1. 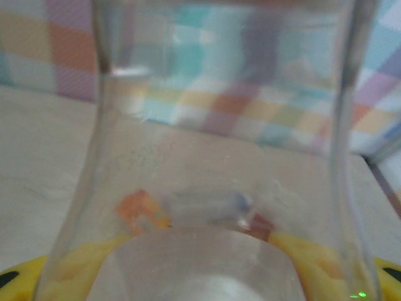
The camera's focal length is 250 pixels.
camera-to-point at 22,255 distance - 35.2 cm
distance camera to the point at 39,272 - 6.1 cm
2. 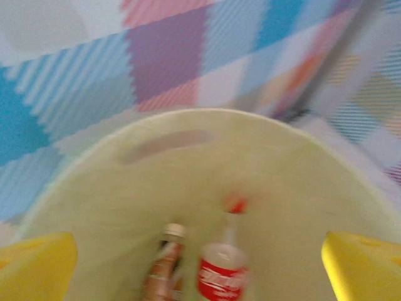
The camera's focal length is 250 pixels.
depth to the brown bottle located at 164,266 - 35.4 cm
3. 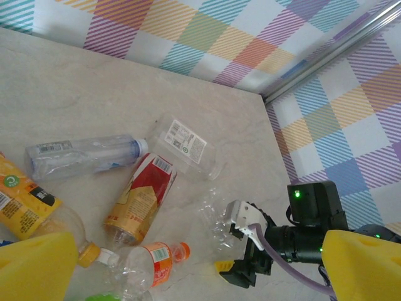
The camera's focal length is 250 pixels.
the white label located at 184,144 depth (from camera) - 48.1 cm
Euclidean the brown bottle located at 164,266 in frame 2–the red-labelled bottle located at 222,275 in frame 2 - 10.3 cm
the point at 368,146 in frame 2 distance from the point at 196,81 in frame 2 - 49.6 cm
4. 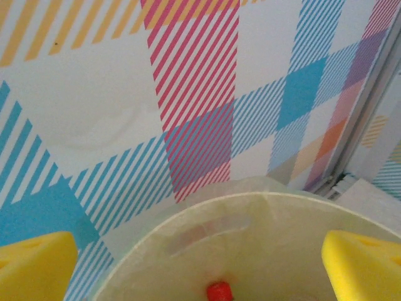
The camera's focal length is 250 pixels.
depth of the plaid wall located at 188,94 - 21.5 cm
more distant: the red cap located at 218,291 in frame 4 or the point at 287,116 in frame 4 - the point at 287,116 in frame 4
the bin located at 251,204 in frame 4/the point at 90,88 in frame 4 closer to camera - the point at 90,88 in frame 4
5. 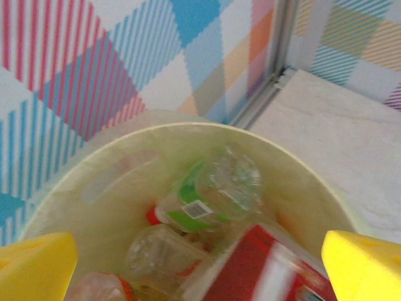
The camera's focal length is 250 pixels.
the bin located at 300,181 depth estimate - 19.9 cm
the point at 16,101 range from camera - 20.1 cm
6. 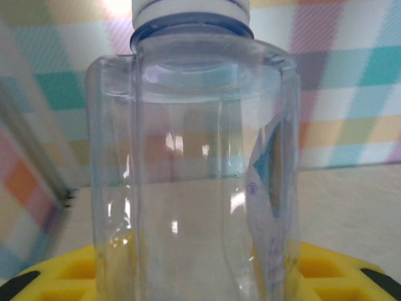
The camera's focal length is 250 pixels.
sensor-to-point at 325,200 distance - 63.3 cm
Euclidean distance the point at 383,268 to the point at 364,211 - 14.1 cm
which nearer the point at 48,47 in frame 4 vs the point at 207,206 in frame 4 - the point at 48,47 in frame 4
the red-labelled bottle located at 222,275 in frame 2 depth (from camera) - 28.9 cm
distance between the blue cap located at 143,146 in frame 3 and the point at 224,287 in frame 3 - 30.5 cm
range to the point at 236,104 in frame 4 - 26.4 cm
